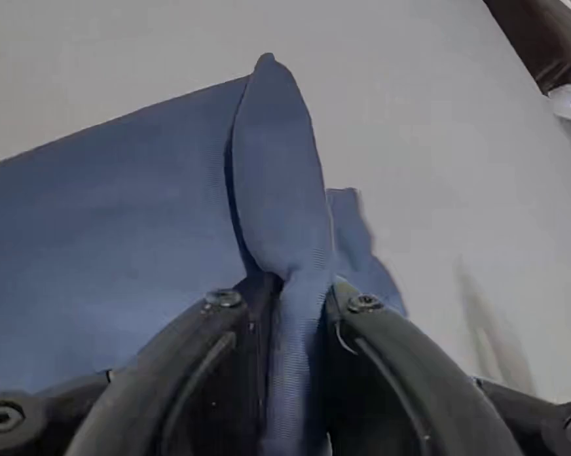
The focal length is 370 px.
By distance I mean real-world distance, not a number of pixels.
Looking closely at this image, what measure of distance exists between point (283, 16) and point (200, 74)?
0.13 metres

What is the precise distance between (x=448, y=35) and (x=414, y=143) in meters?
0.29

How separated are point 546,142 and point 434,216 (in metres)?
0.38

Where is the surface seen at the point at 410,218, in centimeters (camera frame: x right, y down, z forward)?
(10.5, -0.5, 30.6)

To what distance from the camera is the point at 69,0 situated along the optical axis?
23.0 cm

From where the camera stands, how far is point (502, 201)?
38.4cm

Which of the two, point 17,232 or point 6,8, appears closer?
point 17,232

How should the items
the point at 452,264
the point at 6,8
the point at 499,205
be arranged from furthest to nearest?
the point at 499,205 > the point at 452,264 > the point at 6,8

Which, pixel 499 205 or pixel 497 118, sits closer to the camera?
pixel 499 205

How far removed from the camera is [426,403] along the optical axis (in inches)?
2.55

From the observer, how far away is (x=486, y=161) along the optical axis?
398 millimetres

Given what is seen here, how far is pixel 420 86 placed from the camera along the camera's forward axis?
39.2 centimetres

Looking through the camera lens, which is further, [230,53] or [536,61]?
[536,61]

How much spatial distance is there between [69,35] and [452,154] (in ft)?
1.25

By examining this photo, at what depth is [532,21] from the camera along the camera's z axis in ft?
4.01

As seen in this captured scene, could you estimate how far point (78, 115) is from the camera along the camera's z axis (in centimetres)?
21.2

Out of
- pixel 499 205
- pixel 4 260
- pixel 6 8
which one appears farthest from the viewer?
pixel 499 205

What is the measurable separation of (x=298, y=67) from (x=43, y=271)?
26.5cm

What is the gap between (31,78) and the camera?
202mm

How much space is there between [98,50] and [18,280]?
0.594ft

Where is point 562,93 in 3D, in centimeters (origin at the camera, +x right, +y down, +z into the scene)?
(131.2, -54.7, 134.6)

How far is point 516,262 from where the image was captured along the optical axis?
1.163 ft

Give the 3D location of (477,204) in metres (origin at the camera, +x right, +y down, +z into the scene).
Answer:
(0.199, -0.016, 0.359)
